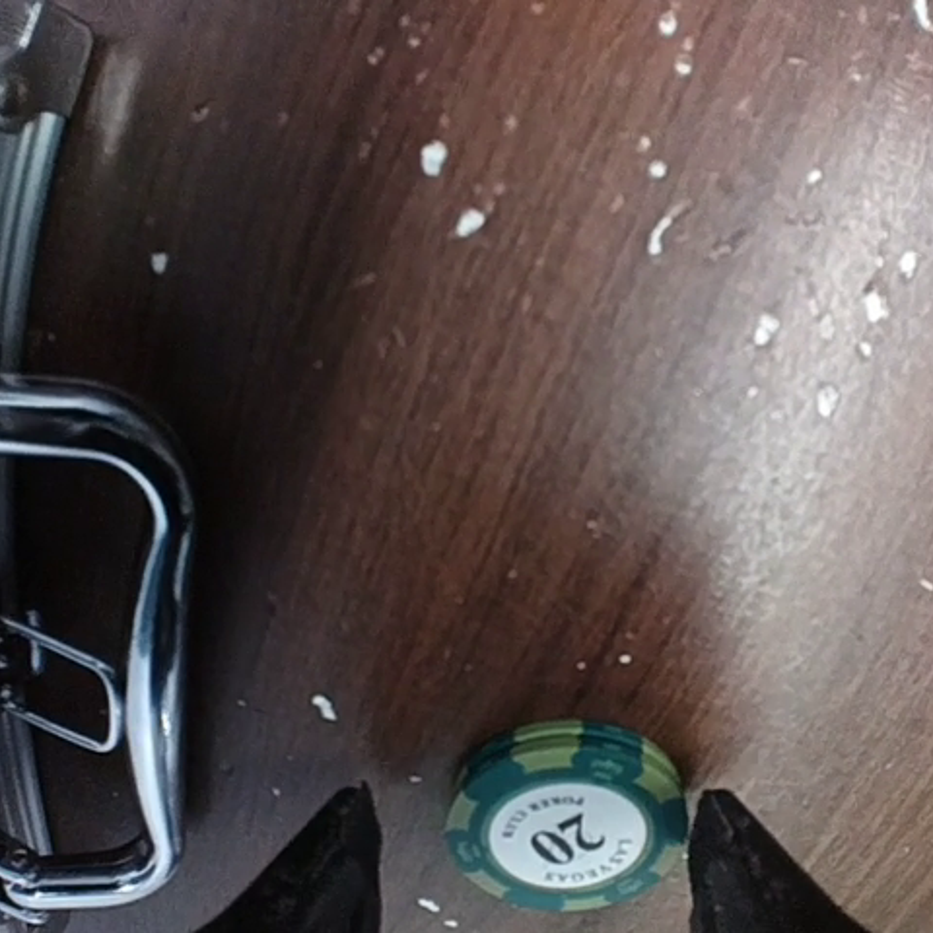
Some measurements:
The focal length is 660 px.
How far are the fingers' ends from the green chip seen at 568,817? 0.6 cm
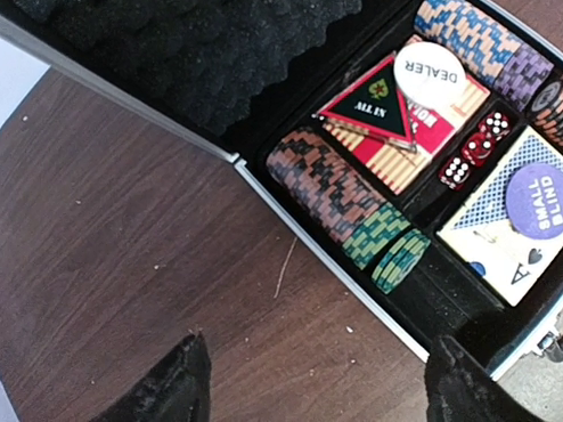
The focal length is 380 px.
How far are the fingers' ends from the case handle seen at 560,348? 18.3 cm
